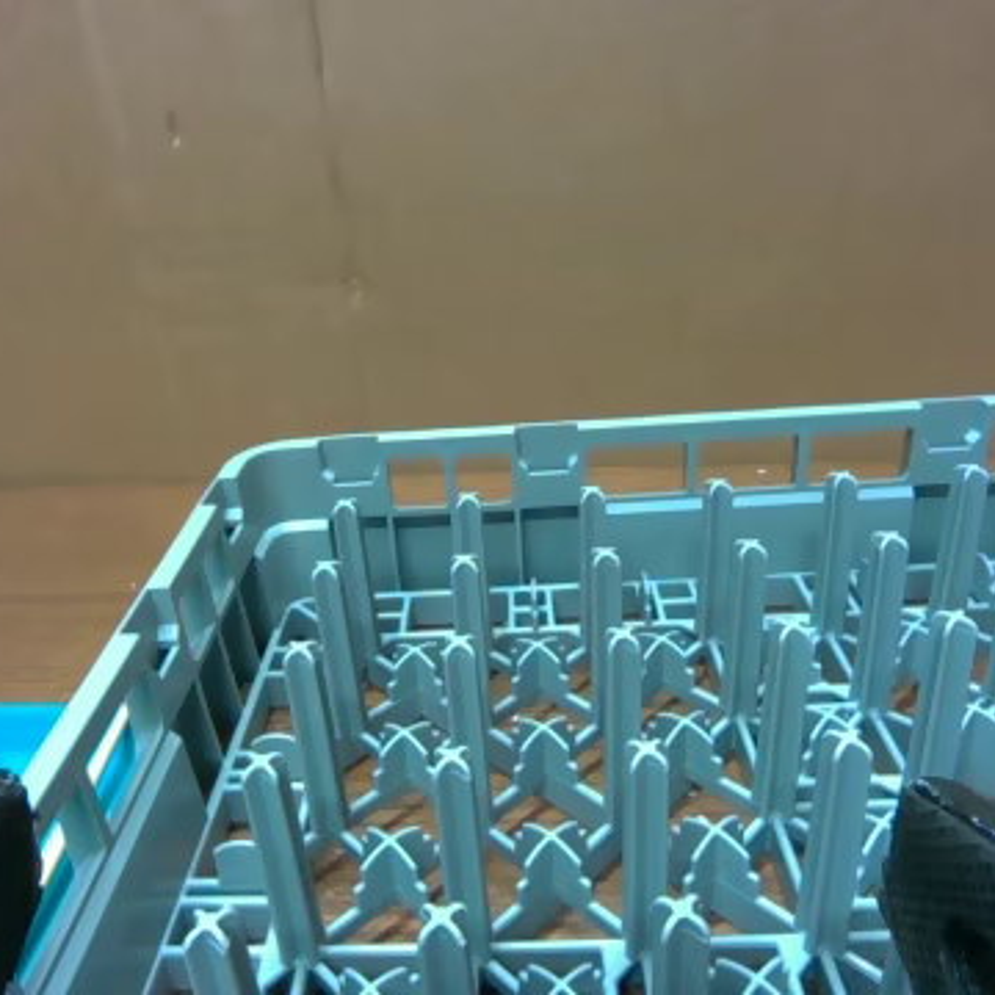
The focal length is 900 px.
Measured from the fingertips, the grey dish rack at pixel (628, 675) is 19.8 cm away.
